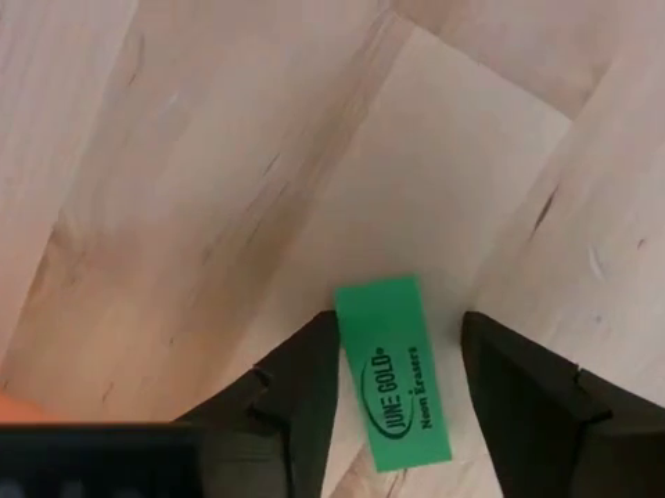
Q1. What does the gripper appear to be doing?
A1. It seems to be picking up or setting down a small green item.

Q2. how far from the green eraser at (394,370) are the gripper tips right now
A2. 0.5 in

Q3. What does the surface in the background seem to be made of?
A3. Light-coloured wood

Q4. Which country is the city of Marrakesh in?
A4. Marrakesh is in Morocco.

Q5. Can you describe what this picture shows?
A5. A robot gripper's two dark fingers are on either side of a green June Gold neon eraser on a light wooden surface.

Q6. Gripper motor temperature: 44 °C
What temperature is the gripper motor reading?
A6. 44 °C

